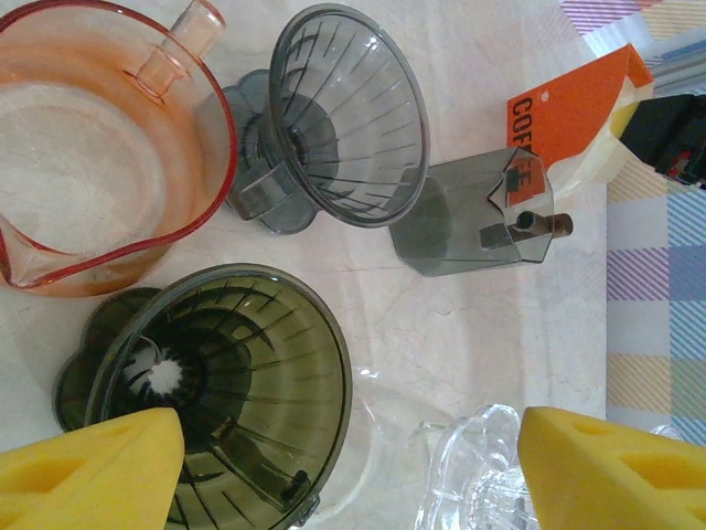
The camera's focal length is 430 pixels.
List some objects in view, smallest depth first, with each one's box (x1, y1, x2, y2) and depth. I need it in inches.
- clear glass bowl: [0, 0, 237, 296], 8.2 in
- clear glass bowl: [54, 264, 352, 530], 8.2 in

